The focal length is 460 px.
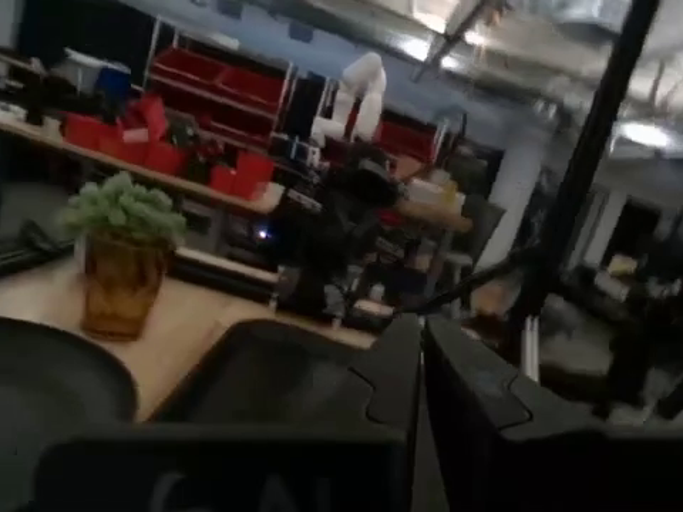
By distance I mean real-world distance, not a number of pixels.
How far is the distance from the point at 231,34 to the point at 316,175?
182.49 inches

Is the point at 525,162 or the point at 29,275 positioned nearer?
the point at 29,275

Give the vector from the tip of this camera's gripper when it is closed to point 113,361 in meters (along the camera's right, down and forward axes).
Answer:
(-0.223, 0.075, 0.321)

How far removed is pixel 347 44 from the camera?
4.677 metres

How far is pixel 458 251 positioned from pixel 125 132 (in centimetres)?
177.4

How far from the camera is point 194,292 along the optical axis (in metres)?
0.729

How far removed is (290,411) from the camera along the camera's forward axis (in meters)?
0.482

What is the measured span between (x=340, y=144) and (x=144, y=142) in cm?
91.9

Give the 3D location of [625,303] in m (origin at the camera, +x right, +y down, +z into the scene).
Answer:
(0.613, 0.103, 0.936)

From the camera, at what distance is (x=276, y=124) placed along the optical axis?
449.5 centimetres

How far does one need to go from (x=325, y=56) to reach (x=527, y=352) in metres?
4.526

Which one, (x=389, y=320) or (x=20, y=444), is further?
(x=389, y=320)

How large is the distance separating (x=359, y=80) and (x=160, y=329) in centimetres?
187.0

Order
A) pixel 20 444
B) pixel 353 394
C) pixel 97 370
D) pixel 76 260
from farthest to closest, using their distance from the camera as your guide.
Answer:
pixel 76 260 → pixel 97 370 → pixel 20 444 → pixel 353 394

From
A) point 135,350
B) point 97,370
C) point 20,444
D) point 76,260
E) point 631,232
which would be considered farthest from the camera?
point 631,232

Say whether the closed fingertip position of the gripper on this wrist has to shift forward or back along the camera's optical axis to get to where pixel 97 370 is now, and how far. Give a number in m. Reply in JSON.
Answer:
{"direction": "forward", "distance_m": 0.319}

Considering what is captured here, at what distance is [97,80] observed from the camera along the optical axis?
157.17 inches

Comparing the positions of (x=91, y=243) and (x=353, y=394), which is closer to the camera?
(x=353, y=394)

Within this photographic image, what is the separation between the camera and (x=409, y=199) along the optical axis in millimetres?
2432

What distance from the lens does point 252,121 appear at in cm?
448.9

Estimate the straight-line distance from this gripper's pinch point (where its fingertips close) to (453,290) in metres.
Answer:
0.689

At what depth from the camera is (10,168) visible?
277.2cm

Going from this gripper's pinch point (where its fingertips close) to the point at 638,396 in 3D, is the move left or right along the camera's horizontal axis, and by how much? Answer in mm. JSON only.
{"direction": "right", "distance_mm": 549}

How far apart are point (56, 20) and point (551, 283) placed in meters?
5.163

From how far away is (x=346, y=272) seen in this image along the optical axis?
0.782 metres

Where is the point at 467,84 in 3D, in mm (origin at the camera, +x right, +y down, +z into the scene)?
(1328, -1801, 4741)

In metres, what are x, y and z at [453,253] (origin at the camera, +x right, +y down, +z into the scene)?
(0.637, -0.012, 2.570)
